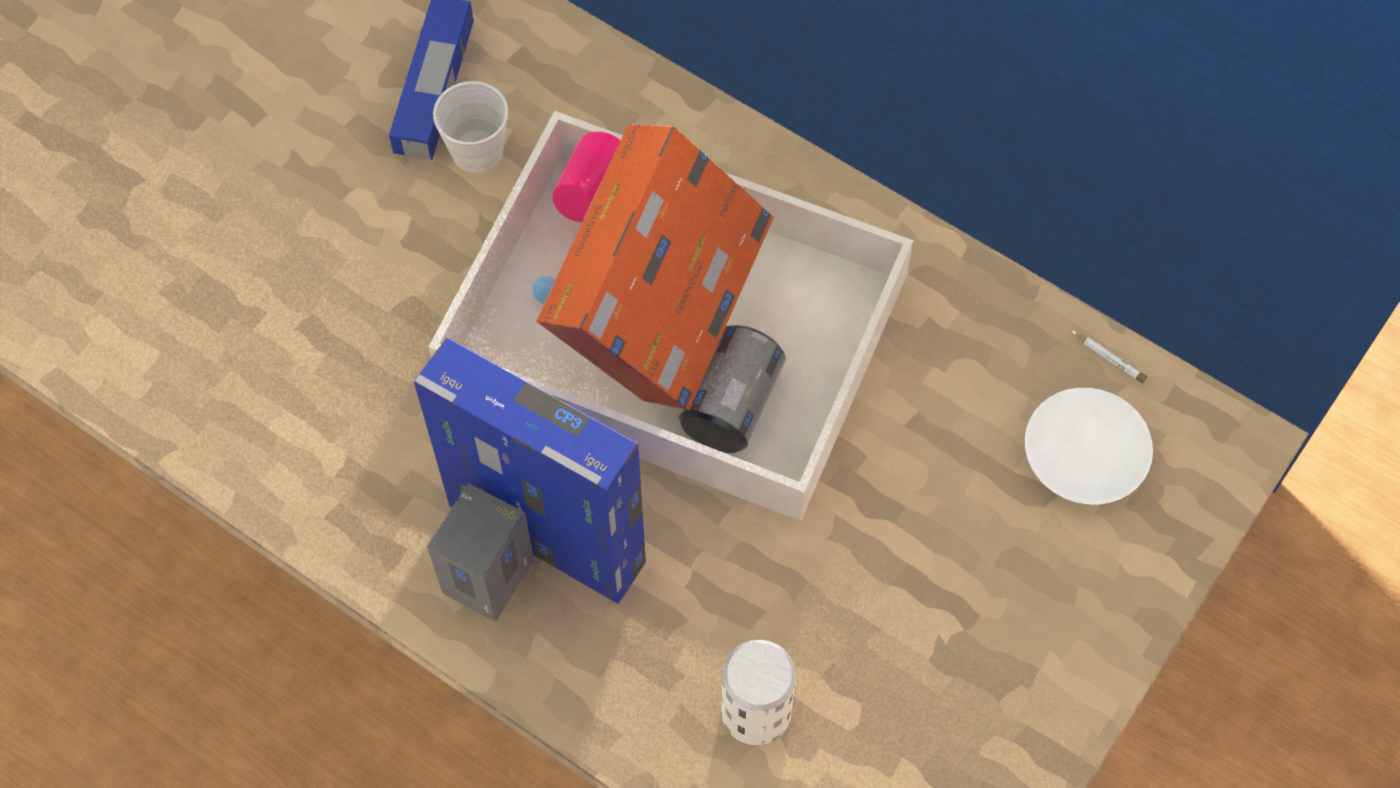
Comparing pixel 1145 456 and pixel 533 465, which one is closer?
pixel 533 465

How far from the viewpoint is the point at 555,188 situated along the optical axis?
211.9 centimetres

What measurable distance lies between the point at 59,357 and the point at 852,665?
869 mm

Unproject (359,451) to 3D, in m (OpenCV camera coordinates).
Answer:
(-0.342, 0.058, 2.088)

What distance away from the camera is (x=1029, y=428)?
207.2 cm

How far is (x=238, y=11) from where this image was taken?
2.317 meters

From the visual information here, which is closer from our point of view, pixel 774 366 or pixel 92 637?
pixel 774 366

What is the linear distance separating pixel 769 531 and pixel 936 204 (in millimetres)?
969

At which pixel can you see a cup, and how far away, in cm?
[584,174], 211.7 cm

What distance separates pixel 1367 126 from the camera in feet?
7.289

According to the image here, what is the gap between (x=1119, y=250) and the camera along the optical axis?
2705mm

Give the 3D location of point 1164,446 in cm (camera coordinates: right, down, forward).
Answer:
(46.8, 5.3, 209.1)

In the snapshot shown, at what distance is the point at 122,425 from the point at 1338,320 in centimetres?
143.5

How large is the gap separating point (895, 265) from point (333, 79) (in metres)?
0.663

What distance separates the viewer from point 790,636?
2005mm

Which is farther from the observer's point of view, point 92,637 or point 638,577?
point 92,637

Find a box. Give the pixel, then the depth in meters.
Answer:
(538, 466), 1.805 meters

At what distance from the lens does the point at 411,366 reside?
2.129 m

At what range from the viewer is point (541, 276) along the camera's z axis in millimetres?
2170
